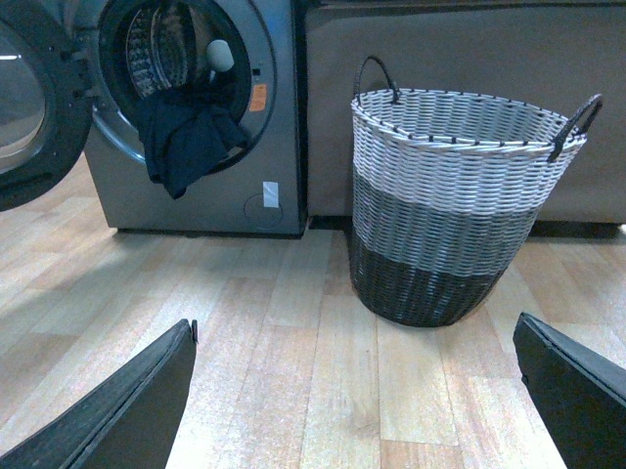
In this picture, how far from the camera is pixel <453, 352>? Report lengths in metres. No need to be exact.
0.79 meters

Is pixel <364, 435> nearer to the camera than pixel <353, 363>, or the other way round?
pixel <364, 435>

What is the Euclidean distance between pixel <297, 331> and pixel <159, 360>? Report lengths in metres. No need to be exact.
0.79 meters

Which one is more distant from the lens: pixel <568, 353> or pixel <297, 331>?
pixel <297, 331>

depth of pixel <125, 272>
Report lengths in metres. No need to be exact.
1.03 meters

